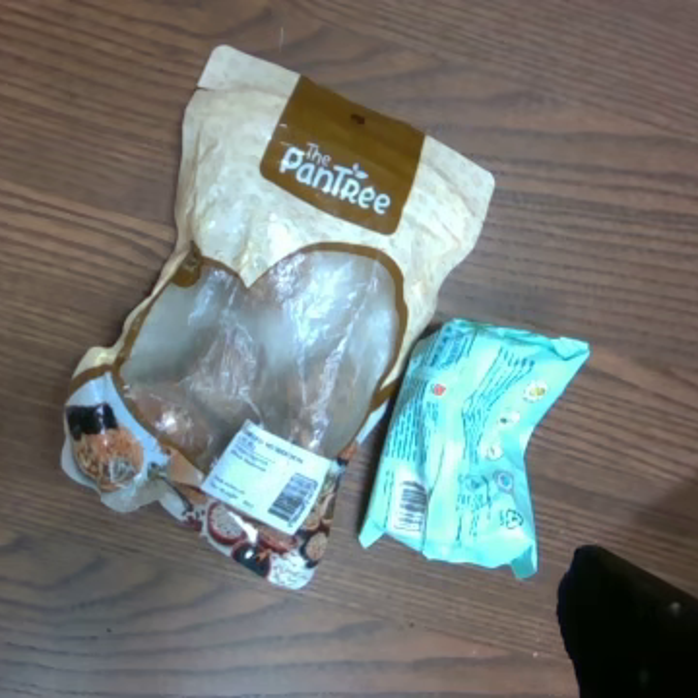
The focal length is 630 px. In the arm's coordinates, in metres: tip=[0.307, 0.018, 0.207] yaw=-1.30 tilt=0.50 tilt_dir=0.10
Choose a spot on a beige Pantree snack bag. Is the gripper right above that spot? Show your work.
Beige Pantree snack bag: pixel (223, 408)
Spot straight below the gripper: (216, 442)
Offset right in the picture ≈ 0.003 m
Offset up in the picture ≈ 0.015 m
Picture right, in the arm's axes = (cos(yaw), sin(yaw)) = (cos(-1.30), sin(-1.30)) = (0.267, -0.964)
Picture up, in the arm's axes = (-sin(yaw), cos(yaw)) = (0.964, 0.267)
Move = offset right * picture right + offset up * picture up = 0.003 * (0.267, -0.964) + 0.015 * (0.964, 0.267) = (0.015, 0.001) m
New position = tip + move = (0.307, 0.018) + (0.015, 0.001) = (0.322, 0.019) m
Distance to move = sqrt(0.015^2 + 0.001^2) = 0.015 m
Lined up (within 0.02 m)? 0.015 < 0.02, so yes
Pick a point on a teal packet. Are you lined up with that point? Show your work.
Teal packet: pixel (491, 375)
Spot straight below the gripper: (216, 442)
Offset right in the picture ≈ 0.124 m
Offset up in the picture ≈ 0.031 m
Picture right, in the arm's axes = (cos(yaw), sin(yaw)) = (cos(-1.30), sin(-1.30)) = (0.267, -0.964)
Picture up, in the arm's axes = (-sin(yaw), cos(yaw)) = (0.964, 0.267)
Move = offset right * picture right + offset up * picture up = 0.124 * (0.267, -0.964) + 0.031 * (0.964, 0.267) = (0.063, -0.111) m
New position = tip + move = (0.307, 0.018) + (0.063, -0.111) = (0.370, -0.093) m
Distance to move = sqrt(0.063^2 + (-0.111)^2) = 0.128 m
Lined up (within 0.02 m)? 0.128 >= 0.02, so no
